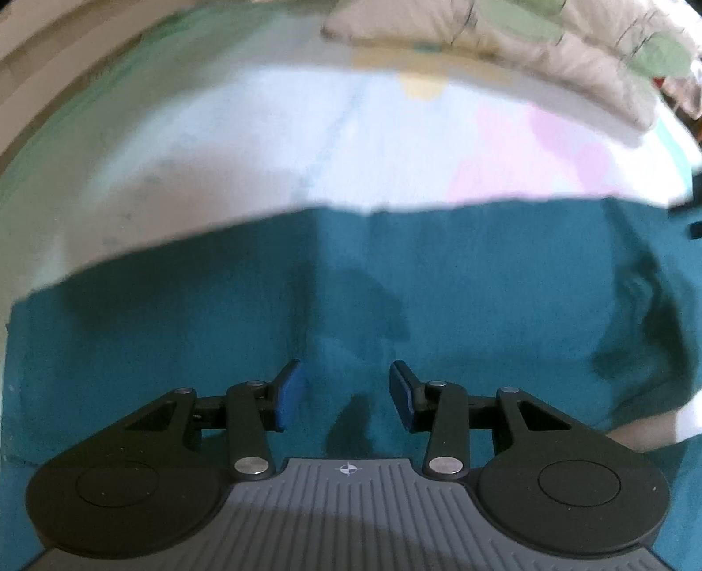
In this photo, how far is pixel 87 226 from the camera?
253 mm

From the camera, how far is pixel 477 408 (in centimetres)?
8.9

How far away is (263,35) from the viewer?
472mm

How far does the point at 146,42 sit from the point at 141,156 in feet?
1.620

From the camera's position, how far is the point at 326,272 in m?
0.202

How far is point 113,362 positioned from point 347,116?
30.8 centimetres

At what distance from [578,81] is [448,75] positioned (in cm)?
21.9

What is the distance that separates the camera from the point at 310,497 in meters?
0.051

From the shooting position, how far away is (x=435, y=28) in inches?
14.21

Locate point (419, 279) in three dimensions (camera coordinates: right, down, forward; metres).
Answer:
(0.043, -0.004, 0.206)

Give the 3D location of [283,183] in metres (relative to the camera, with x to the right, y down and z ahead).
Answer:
(-0.057, -0.086, 0.265)

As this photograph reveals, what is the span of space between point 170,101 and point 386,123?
30.8 cm

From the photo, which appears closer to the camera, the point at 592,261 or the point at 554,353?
the point at 554,353

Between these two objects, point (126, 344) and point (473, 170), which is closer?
point (126, 344)

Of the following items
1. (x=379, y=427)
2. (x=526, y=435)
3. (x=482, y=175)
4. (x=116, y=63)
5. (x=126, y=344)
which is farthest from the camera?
(x=116, y=63)

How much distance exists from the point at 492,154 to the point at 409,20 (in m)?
0.275

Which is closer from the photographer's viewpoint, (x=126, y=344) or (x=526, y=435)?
(x=526, y=435)

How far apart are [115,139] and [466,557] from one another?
1.651 feet

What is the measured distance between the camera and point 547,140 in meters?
0.304

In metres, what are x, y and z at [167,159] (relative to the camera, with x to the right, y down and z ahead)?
(-0.194, -0.135, 0.292)

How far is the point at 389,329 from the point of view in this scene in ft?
0.608

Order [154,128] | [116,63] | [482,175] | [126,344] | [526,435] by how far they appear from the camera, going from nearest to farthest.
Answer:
[526,435] → [126,344] → [482,175] → [154,128] → [116,63]

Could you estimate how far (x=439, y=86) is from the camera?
35.1cm
